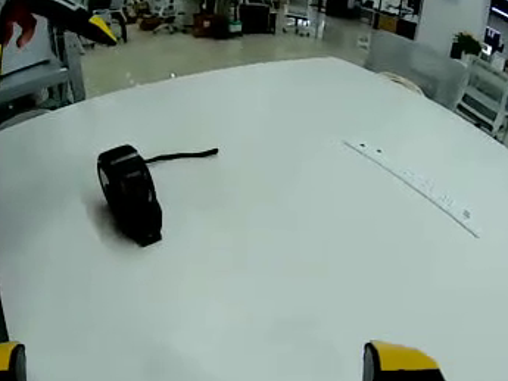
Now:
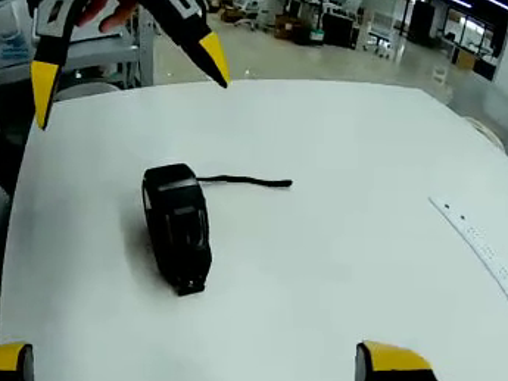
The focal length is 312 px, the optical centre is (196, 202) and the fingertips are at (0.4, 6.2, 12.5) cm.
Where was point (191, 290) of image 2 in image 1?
[151, 240]
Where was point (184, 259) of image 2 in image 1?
[139, 213]
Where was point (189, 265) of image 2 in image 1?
[144, 219]
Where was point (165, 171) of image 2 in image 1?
[114, 151]
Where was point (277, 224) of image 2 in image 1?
[213, 184]
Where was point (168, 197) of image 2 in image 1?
[119, 168]
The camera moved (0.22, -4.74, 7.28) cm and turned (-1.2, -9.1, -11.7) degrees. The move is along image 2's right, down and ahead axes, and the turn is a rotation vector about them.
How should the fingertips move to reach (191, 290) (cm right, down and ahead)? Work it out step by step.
Same point in image 1: (151, 240)
Lens distortion: small
Without the rotation = (151, 240) rotated by (1.2, 9.1, 11.7) degrees = (195, 228)
Disparity in y = 228 − 290 = -62 px
Pixels from centre = 228 − 202 = 26 px
Depth = (focal length × move down − pixels from centre × move ahead) / disparity = (312 × (-4.74) − 26 × 7.28) / (-62) = (-1478.88 − 189.28) / (-62) = -1668.16 / (-62) = 26.9 cm
Right of the camera ≈ -0.4 cm
Down from the camera ≈ 7.8 cm
From the fingertips = (right, down, depth) − fingertips = (-0.4, 7.8, 26.9) − (0.4, 6.2, 12.5) = (-0.8, 1.6, 14.4) cm
Would the fingertips close on that exact spot? no
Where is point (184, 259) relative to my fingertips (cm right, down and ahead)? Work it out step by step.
Same point in image 1: (139, 213)
Lens distortion: small
Without the rotation = (139, 213) rotated by (1.2, 9.1, 11.7) degrees = (188, 200)
Disparity in y = 200 − 259 = -59 px
Pixels from centre = 200 − 202 = -2 px
Depth = (focal length × move down − pixels from centre × move ahead) / disparity = (312 × (-4.74) − (-2) × 7.28) / (-59) = (-1478.88 − (-14.56)) / (-59) = -1464.32 / (-59) = 24.8 cm
Right of the camera = (x − centre x) × depth / focal length = (184 − 196) × 24.8 / 312 = -1.0 cm
Down from the camera = (y − centre y) × depth / focal length = (259 − 202) × 24.8 / 312 = 4.5 cm
From the fingertips = (right, down, depth) − fingertips = (-1.0, 4.5, 24.8) − (0.4, 6.2, 12.5) = (-1.4, -1.7, 12.3) cm
Would the fingertips close on that exact spot? no
